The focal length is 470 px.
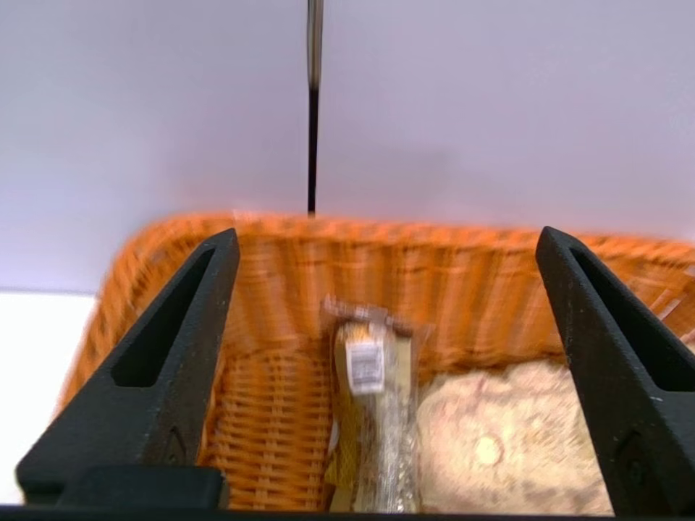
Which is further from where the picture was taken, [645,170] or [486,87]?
[645,170]

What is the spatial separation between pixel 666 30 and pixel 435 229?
112mm

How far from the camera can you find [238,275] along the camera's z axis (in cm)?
23.2

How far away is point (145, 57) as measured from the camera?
0.160 m

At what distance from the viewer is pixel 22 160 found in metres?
0.201

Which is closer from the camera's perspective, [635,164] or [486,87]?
[486,87]

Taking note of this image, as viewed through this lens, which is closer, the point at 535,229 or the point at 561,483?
the point at 561,483

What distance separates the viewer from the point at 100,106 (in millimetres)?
178

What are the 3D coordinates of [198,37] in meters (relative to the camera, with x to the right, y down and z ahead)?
(-0.049, -0.073, 0.155)

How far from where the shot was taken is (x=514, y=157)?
0.646 feet

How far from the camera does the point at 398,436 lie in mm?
201

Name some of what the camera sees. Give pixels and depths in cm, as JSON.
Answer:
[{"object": "wrapped snack", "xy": [374, 406], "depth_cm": 20.6}]

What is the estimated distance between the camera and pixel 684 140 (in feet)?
0.618

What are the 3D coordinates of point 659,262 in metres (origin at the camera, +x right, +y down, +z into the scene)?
(0.151, 0.001, 0.227)

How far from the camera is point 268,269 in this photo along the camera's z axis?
0.231 m

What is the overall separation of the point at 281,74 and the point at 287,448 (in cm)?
17.4

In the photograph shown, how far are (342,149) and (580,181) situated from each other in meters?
0.107

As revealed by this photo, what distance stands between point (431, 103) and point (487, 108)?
0.069 ft
